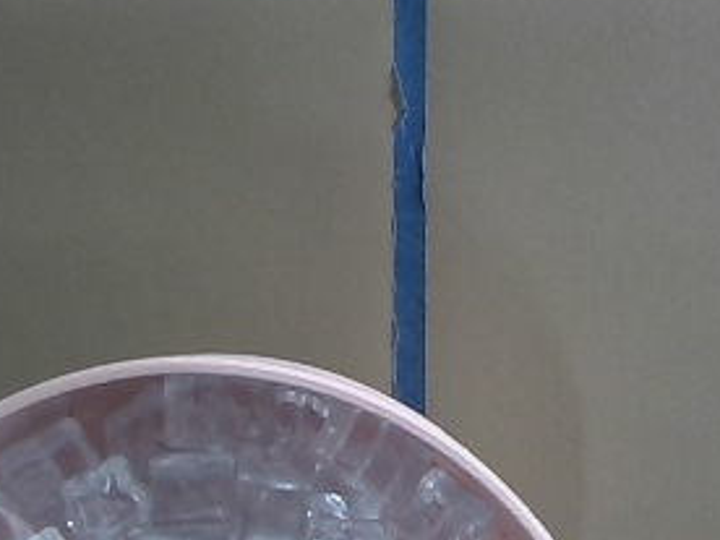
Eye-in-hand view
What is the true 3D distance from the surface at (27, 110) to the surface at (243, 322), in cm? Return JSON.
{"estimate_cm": 9.3}
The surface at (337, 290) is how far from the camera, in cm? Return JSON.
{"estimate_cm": 37.5}
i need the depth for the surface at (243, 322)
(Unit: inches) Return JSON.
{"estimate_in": 14.9}
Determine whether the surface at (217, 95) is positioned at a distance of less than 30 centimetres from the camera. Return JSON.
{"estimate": false}
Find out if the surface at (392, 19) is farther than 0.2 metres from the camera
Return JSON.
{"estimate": true}
